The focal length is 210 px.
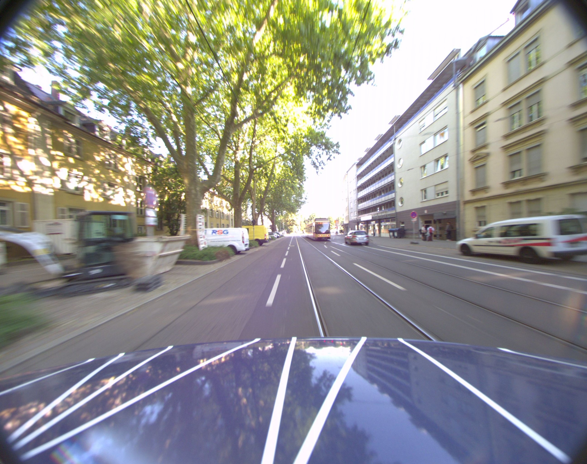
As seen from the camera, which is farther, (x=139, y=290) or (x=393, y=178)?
(x=393, y=178)

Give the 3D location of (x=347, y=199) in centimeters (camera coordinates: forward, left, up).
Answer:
(6037, -1553, 1017)

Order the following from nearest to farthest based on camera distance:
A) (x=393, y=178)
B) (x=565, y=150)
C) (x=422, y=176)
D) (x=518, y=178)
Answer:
1. (x=565, y=150)
2. (x=518, y=178)
3. (x=422, y=176)
4. (x=393, y=178)

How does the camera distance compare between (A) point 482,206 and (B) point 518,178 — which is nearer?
(B) point 518,178

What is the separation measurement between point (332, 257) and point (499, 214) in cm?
1400

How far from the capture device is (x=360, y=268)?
8526 mm

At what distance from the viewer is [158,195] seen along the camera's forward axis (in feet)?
88.1

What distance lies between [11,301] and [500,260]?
16.2 meters

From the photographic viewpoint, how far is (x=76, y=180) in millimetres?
16926

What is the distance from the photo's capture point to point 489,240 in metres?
9.27

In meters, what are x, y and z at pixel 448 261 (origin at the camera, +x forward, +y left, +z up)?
(9.37, -6.98, -1.24)

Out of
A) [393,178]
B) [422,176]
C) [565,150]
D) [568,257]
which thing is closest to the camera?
[568,257]

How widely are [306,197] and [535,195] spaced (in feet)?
171

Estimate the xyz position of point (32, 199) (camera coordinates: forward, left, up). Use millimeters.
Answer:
(13495, 17128, 2256)

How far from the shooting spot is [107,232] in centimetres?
589

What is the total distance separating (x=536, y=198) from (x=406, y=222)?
15.5 m

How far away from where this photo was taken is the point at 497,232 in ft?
29.4

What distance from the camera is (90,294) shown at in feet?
18.2

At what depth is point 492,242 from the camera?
912cm

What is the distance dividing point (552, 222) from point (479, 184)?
12.5 meters

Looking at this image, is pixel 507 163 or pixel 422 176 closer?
pixel 507 163

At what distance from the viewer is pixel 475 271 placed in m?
7.24

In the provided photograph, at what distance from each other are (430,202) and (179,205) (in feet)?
98.6
